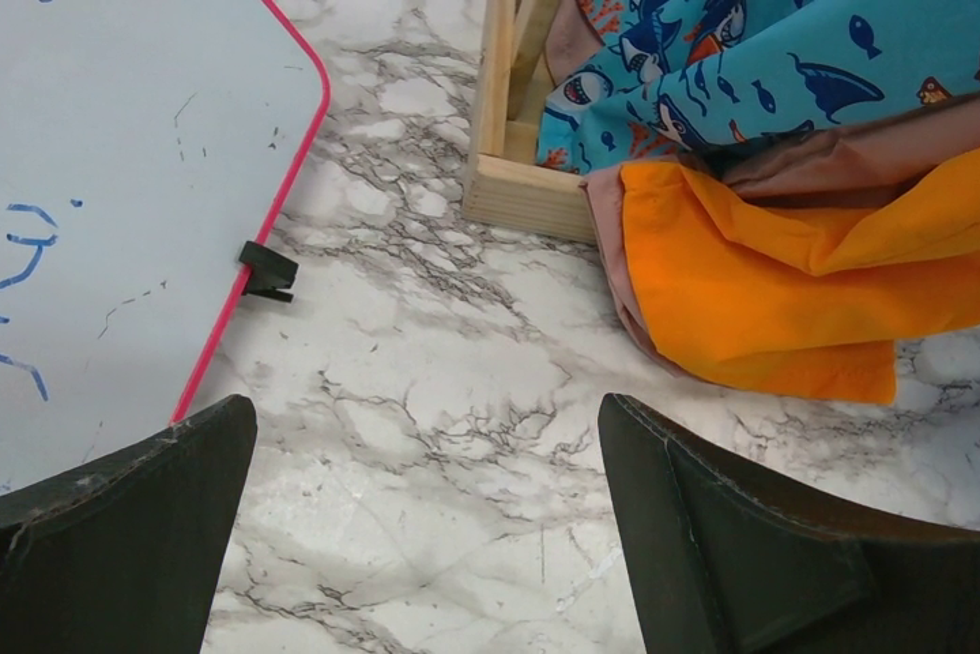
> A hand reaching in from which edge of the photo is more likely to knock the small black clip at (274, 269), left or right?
Left.
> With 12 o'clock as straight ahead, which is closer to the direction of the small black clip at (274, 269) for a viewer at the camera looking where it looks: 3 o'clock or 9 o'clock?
9 o'clock.
